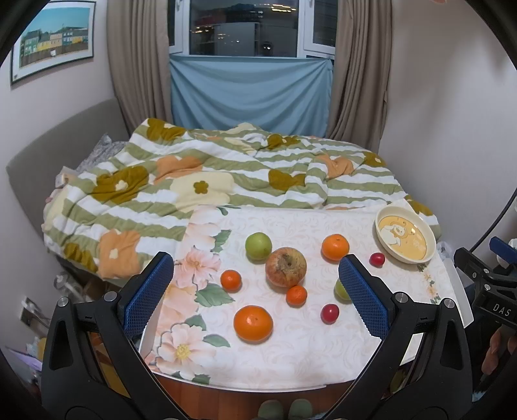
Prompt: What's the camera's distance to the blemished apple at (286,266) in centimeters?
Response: 31.0 cm.

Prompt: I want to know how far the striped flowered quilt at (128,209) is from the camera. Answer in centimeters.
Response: 74.3 cm.

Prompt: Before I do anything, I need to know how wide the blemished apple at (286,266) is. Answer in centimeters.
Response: 7.2 cm.

